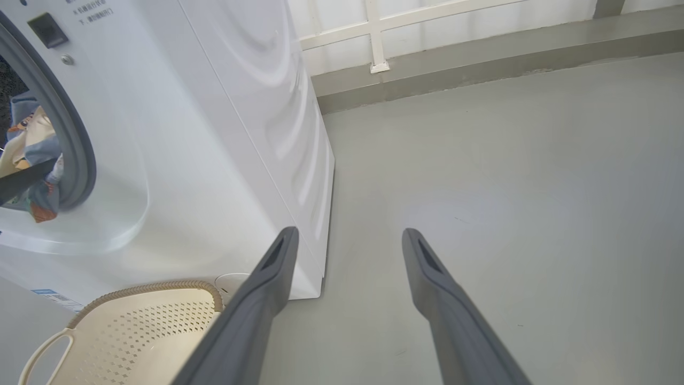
Question: From the camera's viewpoint, is the spot at pixel column 120, row 140 closer in than the spot at pixel column 431, row 224?
Answer: yes

Question: What's the spatial distance between the spot at pixel column 243, row 166 and the spot at pixel column 480, row 112?
Answer: 638 mm

Question: In this picture, how far from the camera is the spot at pixel column 391, row 175?
Answer: 588 mm

